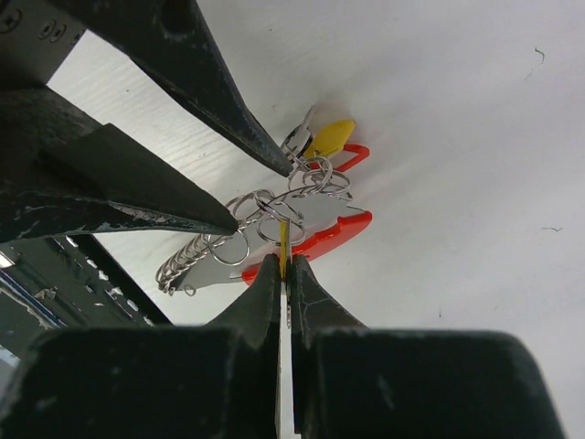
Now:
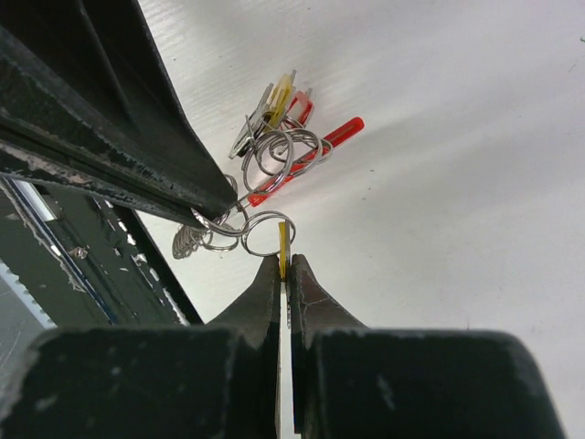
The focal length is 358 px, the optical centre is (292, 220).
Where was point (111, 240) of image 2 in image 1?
[81, 278]
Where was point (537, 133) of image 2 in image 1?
[498, 138]
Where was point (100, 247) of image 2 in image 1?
[69, 286]
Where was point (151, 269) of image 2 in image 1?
[128, 300]
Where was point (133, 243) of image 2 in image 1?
[106, 279]
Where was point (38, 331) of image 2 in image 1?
[11, 375]
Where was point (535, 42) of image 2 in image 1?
[495, 54]
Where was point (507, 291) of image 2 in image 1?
[474, 278]
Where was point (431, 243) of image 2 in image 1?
[405, 245]
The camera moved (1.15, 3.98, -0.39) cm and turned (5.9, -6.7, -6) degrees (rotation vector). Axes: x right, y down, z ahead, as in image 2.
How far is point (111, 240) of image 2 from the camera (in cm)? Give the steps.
Same point in image 1: (81, 278)
Lens distortion: small
Corrected for the turn = (81, 278) rotated by (-5.9, 6.7, 6) degrees = (124, 292)
Disparity in y = 292 - 240 = 52 px
Pixels from centre = 292 - 220 = 72 px
Depth = (focal length * move down - pixels from centre * move ahead) / disparity = (358 * 3.98 - 72 * (-0.39)) / 52 = (1424.84 - (-28.08)) / 52 = 1452.92 / 52 = 27.9 cm
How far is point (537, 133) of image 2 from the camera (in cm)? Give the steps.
Same point in image 1: (498, 138)
Lens distortion: small
Corrected for the turn = (498, 138) rotated by (-5.9, 6.7, 6) degrees = (560, 197)
Disparity in y = 197 - 133 = 64 px
Pixels from centre = 197 - 220 = -23 px
Depth = (focal length * move down - pixels from centre * move ahead) / disparity = (358 * 3.98 - (-23) * (-0.39)) / 64 = (1424.84 - 8.97) / 64 = 1415.87 / 64 = 22.1 cm
